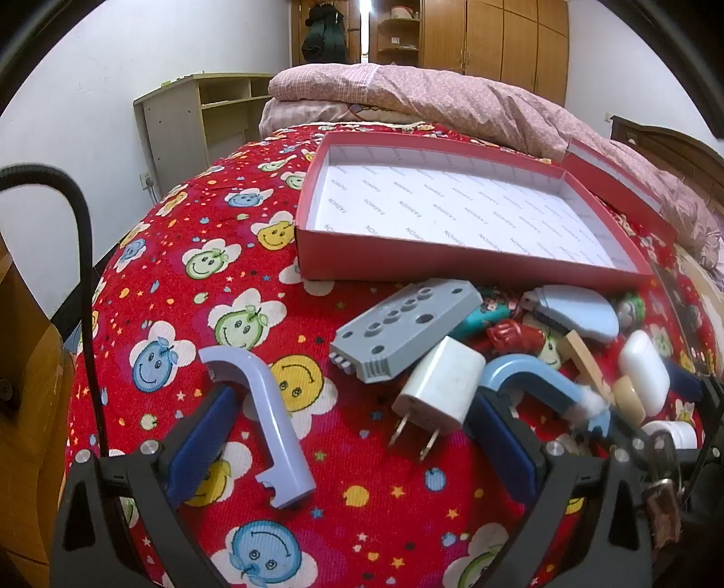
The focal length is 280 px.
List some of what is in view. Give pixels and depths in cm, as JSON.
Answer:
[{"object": "white plug charger", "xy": [441, 387], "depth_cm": 8.7}, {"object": "red box", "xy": [407, 263], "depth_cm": 13.3}]

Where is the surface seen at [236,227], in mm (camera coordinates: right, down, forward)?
(-80, -58, 179)

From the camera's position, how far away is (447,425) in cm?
8.6

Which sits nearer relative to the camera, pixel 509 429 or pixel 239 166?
pixel 509 429

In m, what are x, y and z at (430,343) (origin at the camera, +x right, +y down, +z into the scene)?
(0.029, 0.012, 0.097)

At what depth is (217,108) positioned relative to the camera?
1.168 meters

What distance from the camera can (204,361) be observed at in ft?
0.337

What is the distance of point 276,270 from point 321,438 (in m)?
0.096

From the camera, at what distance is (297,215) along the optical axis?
0.133m

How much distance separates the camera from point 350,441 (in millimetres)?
99

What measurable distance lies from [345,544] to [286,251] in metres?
0.155

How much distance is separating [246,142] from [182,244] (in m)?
2.176

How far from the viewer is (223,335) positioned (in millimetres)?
127

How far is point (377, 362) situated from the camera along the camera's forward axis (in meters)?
0.092

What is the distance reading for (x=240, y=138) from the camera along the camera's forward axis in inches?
67.02

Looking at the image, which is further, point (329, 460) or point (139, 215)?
point (139, 215)

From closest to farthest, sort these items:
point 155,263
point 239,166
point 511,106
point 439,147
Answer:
point 155,263 < point 439,147 < point 239,166 < point 511,106

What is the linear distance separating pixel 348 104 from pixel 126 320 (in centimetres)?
76.9
